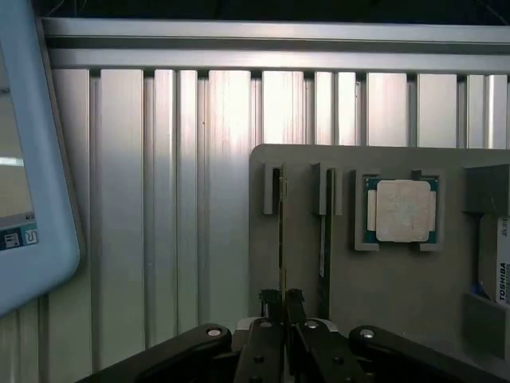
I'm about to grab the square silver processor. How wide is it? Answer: around 48 mm
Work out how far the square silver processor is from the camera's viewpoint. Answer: around 218 mm
